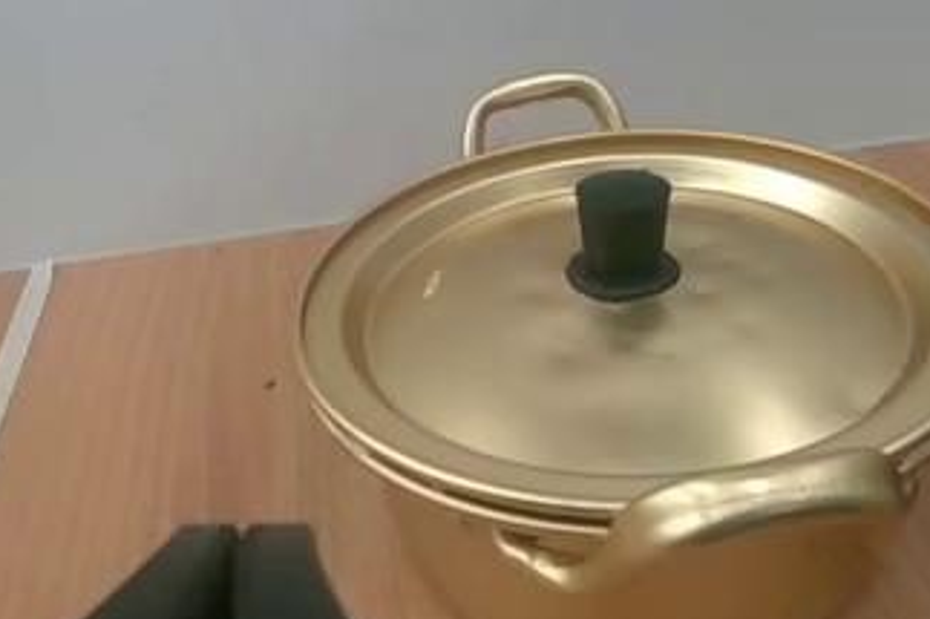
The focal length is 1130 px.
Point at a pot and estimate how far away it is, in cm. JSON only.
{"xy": [701, 603], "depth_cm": 23.8}
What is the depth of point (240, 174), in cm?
48.7
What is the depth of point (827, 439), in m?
0.231
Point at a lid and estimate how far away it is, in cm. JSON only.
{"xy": [744, 346], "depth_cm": 25.5}
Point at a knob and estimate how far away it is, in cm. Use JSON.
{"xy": [620, 237], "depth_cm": 26.8}
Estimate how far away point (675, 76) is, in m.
0.473
